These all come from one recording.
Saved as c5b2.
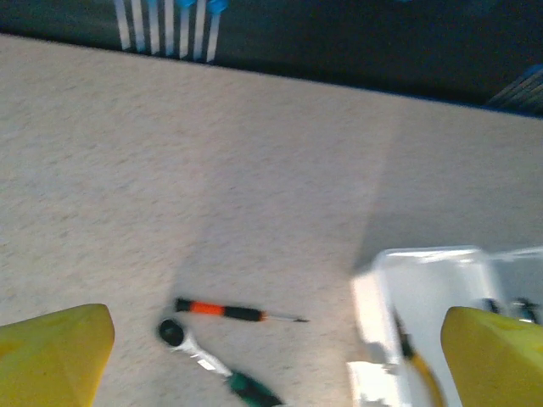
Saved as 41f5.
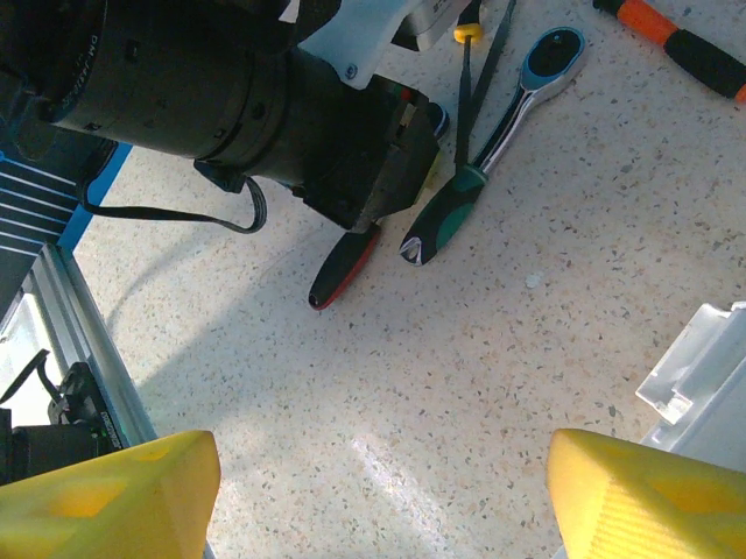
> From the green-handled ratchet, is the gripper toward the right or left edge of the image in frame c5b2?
right
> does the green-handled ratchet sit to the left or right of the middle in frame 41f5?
right
